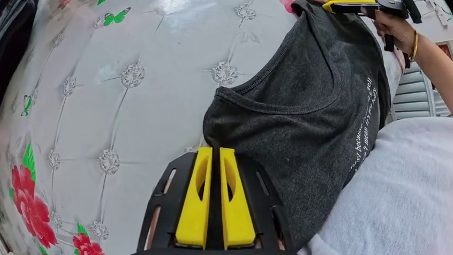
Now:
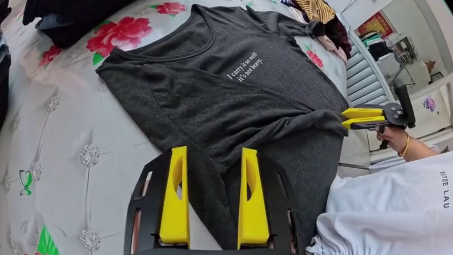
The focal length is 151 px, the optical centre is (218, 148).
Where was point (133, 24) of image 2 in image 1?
out of view
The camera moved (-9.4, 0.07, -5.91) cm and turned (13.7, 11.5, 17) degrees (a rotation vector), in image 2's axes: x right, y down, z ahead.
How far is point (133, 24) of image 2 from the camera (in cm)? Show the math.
Match in image 1: out of view, so can't triangulate
Depth ≈ 25.2 cm
